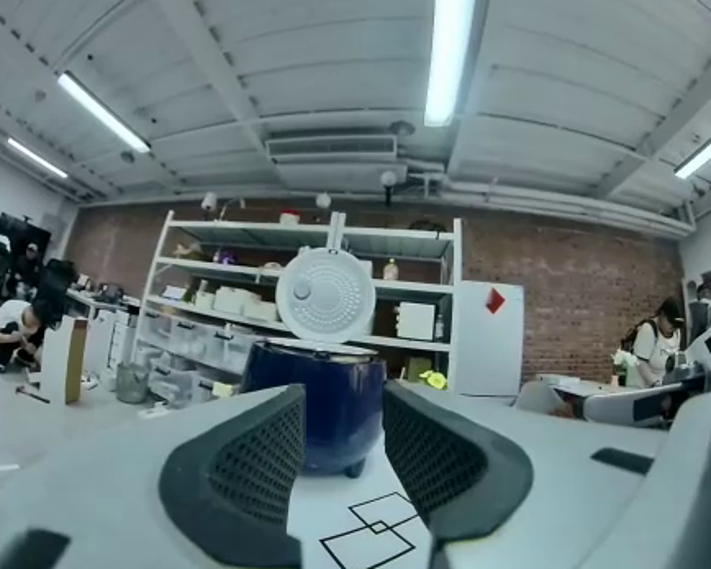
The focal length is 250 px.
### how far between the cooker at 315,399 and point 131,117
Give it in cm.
roughly 338.5 centimetres

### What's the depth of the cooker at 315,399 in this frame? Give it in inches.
That's 13.5 inches.

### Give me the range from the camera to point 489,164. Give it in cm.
The depth is 220.0 centimetres.

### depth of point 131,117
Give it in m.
Roughly 1.739 metres.

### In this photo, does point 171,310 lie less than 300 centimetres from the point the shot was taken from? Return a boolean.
True

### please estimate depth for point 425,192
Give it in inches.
Looks like 88.5 inches.

